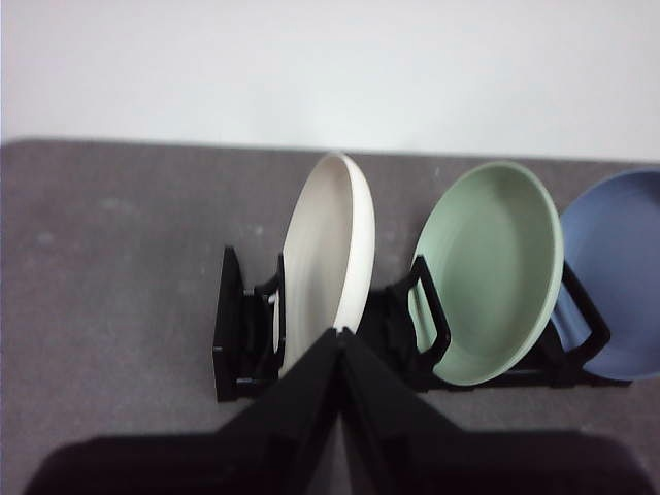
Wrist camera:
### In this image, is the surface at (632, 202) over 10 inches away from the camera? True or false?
true

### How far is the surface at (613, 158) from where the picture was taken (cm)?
about 81.3 centimetres

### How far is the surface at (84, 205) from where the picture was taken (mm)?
about 587 millimetres

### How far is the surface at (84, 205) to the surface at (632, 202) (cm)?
about 61.8 centimetres

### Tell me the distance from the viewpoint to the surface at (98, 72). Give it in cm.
about 63.3 centimetres

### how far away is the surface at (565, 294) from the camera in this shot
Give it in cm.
about 51.7 centimetres

